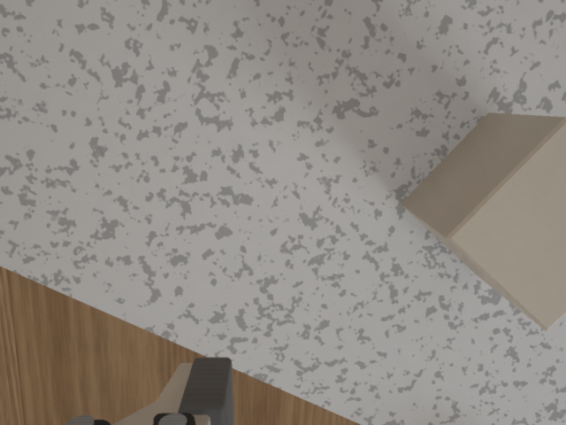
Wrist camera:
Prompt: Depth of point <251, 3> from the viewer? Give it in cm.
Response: That's 19 cm.

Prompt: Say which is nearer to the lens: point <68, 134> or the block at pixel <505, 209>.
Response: That's the block at pixel <505, 209>.

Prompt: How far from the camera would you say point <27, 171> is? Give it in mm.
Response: 206 mm or so.

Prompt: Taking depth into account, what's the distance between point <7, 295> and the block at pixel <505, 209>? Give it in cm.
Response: approx 110 cm

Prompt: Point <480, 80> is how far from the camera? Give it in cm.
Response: Somewhere near 21 cm.

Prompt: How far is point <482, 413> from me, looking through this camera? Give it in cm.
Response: Estimated at 25 cm.

